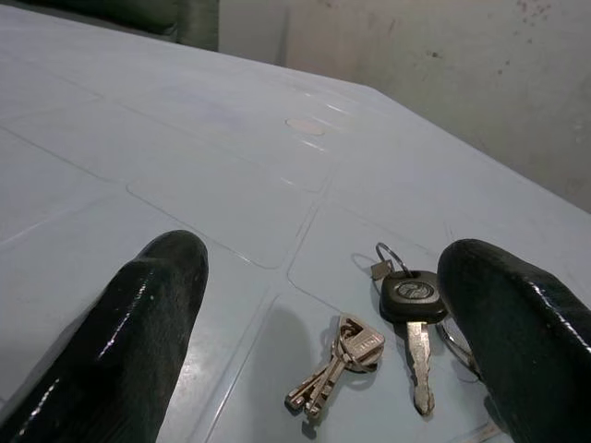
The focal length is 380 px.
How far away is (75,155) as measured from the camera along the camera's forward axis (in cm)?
23.5

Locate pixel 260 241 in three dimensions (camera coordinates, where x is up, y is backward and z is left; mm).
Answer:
(-12, -211, 23)

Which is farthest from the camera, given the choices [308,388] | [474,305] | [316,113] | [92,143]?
[316,113]

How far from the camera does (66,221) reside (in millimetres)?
178

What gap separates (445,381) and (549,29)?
978mm

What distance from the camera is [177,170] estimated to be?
0.843 ft

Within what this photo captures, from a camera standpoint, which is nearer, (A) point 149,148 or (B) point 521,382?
(B) point 521,382

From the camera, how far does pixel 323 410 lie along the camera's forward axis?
0.136 meters

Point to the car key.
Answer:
(413, 300)

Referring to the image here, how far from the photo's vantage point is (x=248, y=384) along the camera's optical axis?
131mm

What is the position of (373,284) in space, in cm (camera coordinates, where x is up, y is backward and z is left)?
(-3.6, -21.1, -4.0)

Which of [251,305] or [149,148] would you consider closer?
[251,305]

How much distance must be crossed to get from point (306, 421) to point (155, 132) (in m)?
0.257

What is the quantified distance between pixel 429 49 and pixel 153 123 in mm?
946

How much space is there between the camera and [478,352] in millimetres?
85

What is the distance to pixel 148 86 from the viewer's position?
1.369 ft

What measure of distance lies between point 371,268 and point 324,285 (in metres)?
0.044

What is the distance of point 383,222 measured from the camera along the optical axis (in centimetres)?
27.6
